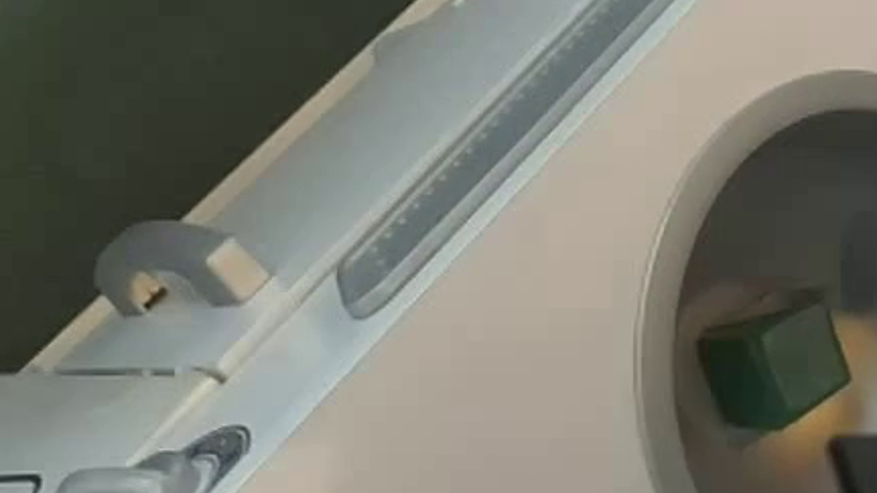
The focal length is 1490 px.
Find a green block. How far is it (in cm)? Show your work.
Position in the image: (776, 368)
Edges: (711, 389), (838, 347)
Size in pixels = sqrt((838 - 711)^2 + (389 - 347)^2) = 134 px
True size: about 4.1 cm
Distance = focal length * true size / size in pixels = 1490 * 4.1 / 134 = 45.6 cm
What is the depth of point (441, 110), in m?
0.482
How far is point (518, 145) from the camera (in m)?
0.388
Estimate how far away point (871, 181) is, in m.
0.458
